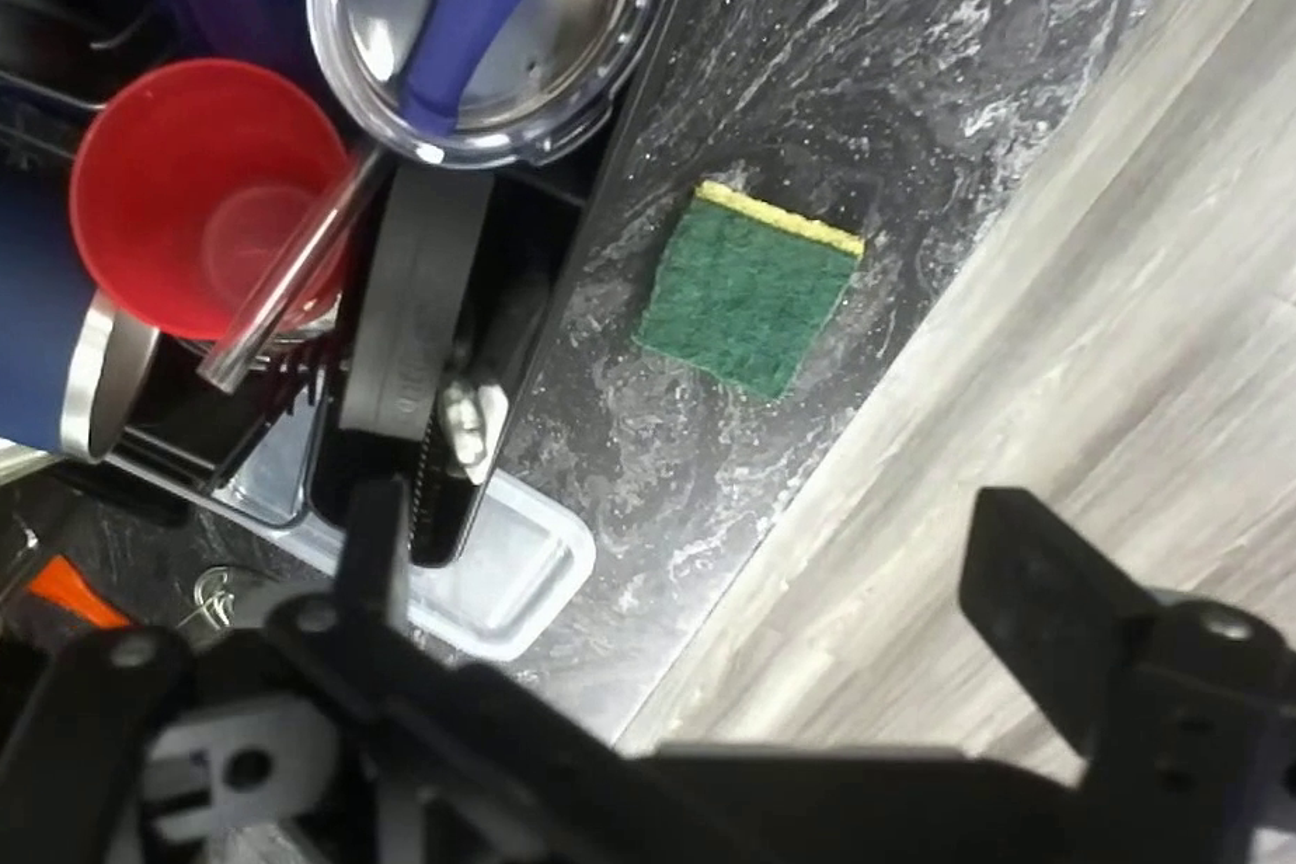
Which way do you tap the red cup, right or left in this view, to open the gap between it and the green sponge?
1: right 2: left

2

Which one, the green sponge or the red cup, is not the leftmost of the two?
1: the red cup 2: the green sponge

2

